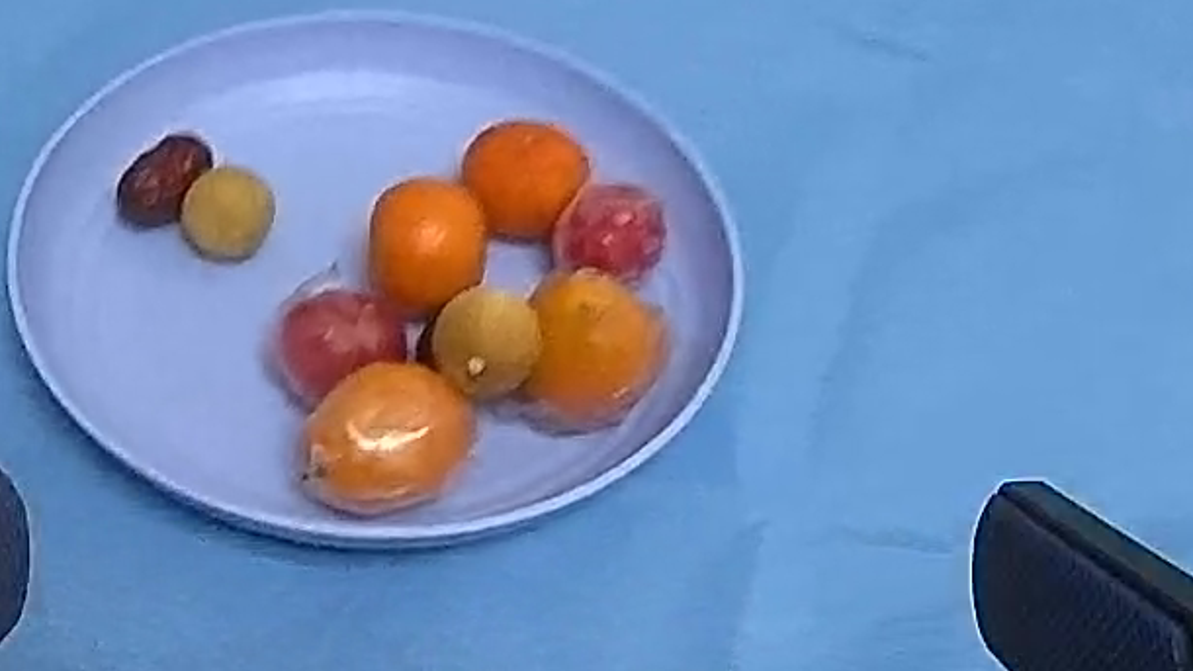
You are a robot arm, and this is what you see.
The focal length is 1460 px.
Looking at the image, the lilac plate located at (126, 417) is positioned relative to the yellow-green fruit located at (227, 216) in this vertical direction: down.
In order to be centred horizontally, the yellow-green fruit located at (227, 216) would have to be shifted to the right.
